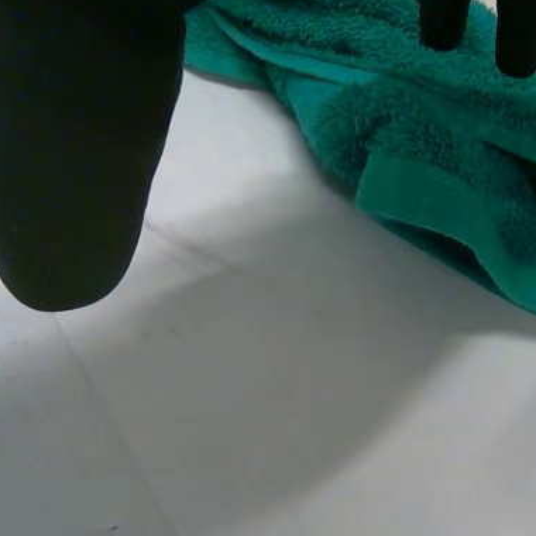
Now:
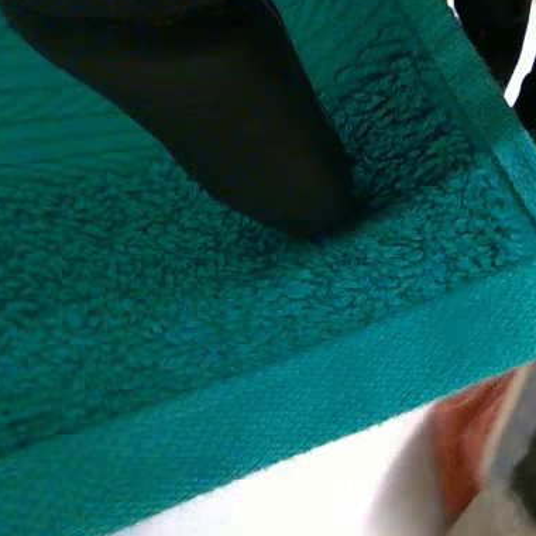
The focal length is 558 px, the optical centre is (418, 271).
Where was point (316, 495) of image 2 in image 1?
out of view
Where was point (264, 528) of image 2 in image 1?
out of view
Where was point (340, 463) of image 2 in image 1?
out of view
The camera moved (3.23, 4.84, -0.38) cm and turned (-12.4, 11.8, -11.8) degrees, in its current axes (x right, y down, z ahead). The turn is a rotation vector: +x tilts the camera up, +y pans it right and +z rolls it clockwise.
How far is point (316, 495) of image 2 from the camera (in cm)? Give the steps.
In image 1: out of view, so can't triangulate
Depth ~ 19.2 cm
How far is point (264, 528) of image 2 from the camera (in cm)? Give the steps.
In image 1: out of view, so can't triangulate
Depth ~ 17.3 cm
